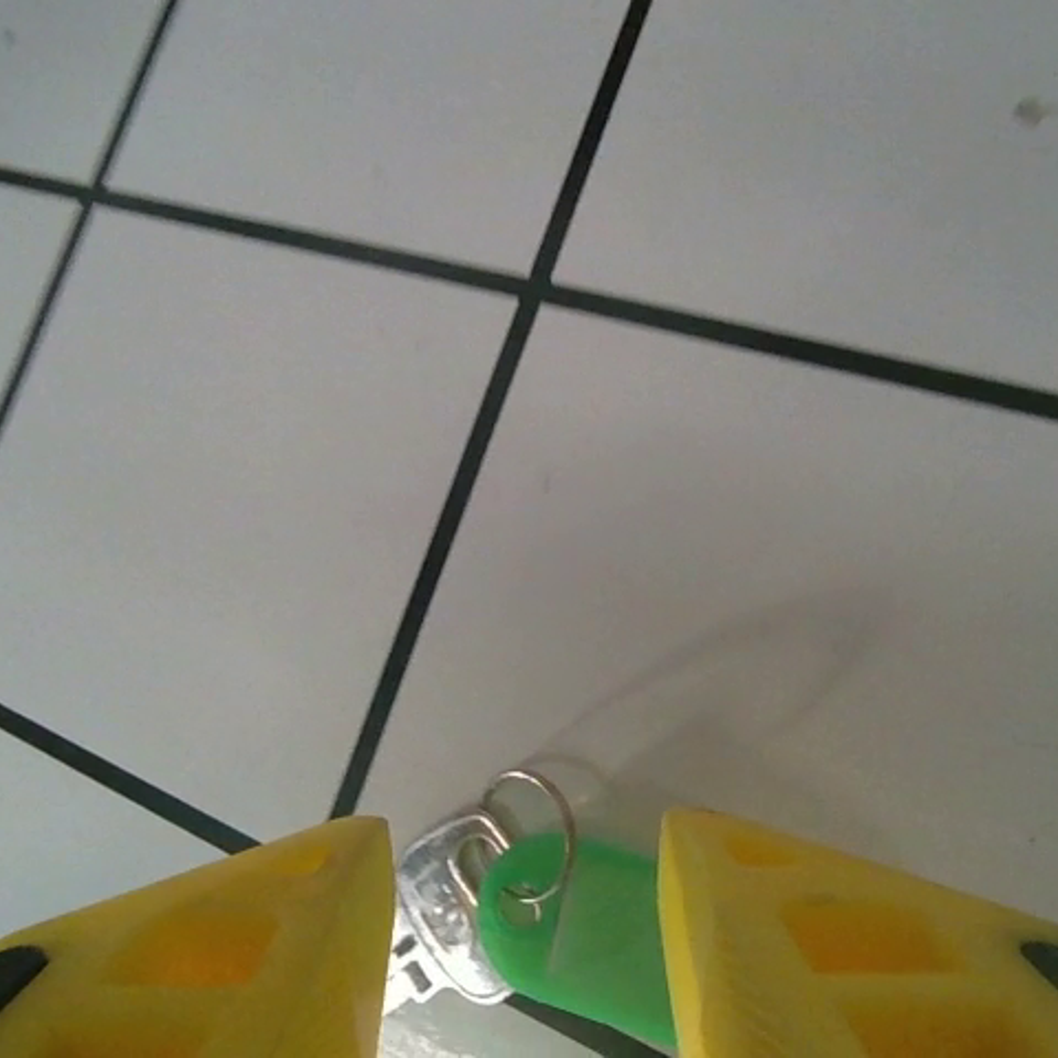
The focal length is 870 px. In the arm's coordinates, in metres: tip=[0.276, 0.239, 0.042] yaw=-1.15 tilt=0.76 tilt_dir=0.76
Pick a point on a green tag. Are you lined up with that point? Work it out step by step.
Green tag: pixel (585, 948)
Going straight down, the gripper lands at: (592, 834)
Offset right in the image ≈ -0.001 m
Offset up in the image ≈ -0.015 m
Image right, in the arm's axes = (cos(yaw), sin(yaw)) = (cos(-1.15), sin(-1.15)) = (0.408, -0.913)
Image up, in the arm's axes = (-sin(yaw), cos(yaw)) = (0.913, 0.408)
Move = offset right × image right + offset up × image up = -0.001 × (0.408, -0.913) + (-0.015) × (0.913, 0.408) = (-0.014, -0.005) m
New position = tip + move = (0.276, 0.239) + (-0.014, -0.005) = (0.262, 0.234) m
Distance to move = √((-0.014)² + (-0.005)²) = 0.015 m
Lined up (within 0.02 m)? 0.015 < 0.02, so yes
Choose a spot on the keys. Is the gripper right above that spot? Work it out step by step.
Keys: pixel (439, 909)
Going straight down, the gripper lands at: (592, 834)
Offset right in the image ≈ -0.023 m
Offset up in the image ≈ -0.010 m
Image right, in the arm's axes = (cos(yaw), sin(yaw)) = (cos(-1.15), sin(-1.15)) = (0.408, -0.913)
Image up, in the arm's axes = (-sin(yaw), cos(yaw)) = (0.913, 0.408)
Move = offset right × image right + offset up × image up = -0.023 × (0.408, -0.913) + (-0.010) × (0.913, 0.408) = (-0.019, 0.017) m
New position = tip + move = (0.276, 0.239) + (-0.019, 0.017) = (0.257, 0.256) m
Distance to move = √((-0.019)² + 0.017²) = 0.025 m
Lined up (within 0.02 m)? 0.025 ≥ 0.02, so no
